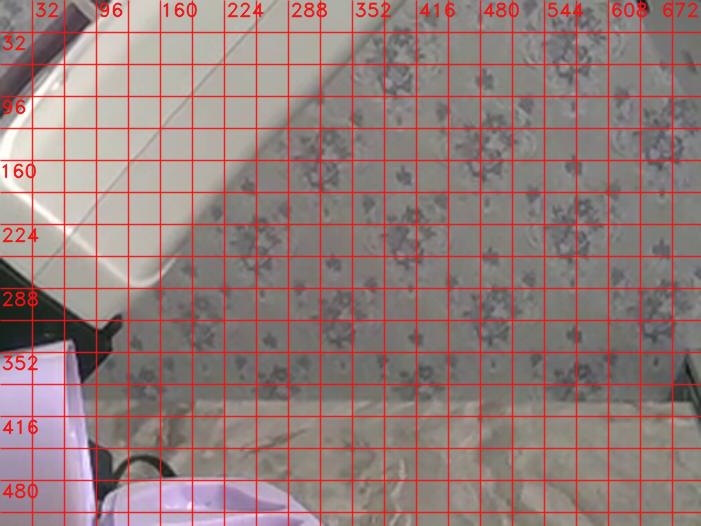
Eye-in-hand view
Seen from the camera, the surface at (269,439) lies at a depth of 0.661 m.
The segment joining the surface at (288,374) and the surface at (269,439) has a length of 0.122 m.
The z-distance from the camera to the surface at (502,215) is 0.706 m.
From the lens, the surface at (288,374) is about 0.779 m away.
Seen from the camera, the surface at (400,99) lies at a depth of 0.683 m.
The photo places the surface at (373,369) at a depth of 0.768 m.
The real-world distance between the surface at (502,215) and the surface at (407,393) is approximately 0.164 m.
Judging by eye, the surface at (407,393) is 0.772 m from the camera.
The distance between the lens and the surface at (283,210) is 0.726 m.
